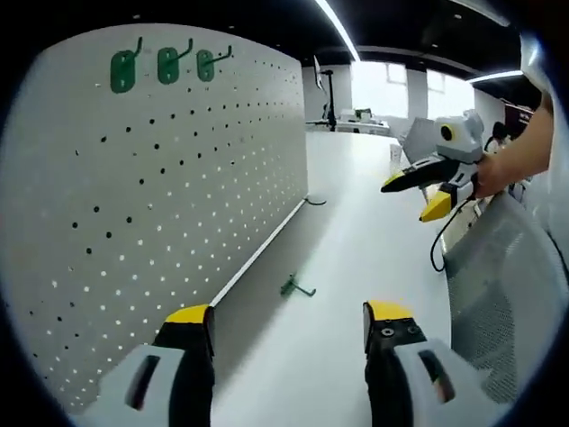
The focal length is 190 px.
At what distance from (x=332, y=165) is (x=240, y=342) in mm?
743

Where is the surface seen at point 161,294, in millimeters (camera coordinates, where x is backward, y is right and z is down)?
(-169, -140, 90)

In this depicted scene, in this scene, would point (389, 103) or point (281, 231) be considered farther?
point (389, 103)

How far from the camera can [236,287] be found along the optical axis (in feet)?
0.931

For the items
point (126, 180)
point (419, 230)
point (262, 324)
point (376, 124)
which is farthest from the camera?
point (376, 124)

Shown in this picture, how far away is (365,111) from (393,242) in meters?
3.866

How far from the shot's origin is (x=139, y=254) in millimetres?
143

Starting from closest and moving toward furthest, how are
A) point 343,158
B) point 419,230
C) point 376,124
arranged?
point 419,230 → point 343,158 → point 376,124

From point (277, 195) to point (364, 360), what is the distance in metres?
0.321

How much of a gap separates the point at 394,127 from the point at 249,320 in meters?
5.883

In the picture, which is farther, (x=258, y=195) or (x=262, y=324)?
(x=258, y=195)

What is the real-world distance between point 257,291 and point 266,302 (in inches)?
1.04

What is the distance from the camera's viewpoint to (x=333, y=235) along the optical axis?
378mm

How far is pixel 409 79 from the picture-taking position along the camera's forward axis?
3562 mm

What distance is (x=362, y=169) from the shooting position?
71.6 cm

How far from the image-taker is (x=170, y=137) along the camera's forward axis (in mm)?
155

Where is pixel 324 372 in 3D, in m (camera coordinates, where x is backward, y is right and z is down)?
(-0.158, 0.045, 0.182)

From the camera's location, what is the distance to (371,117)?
3312mm

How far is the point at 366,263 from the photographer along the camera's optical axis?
303mm

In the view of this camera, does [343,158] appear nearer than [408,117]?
Yes

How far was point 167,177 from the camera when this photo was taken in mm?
164

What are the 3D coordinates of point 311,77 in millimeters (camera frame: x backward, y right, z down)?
(-4234, 713, -3725)

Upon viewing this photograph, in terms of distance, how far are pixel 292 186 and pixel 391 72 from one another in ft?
19.567
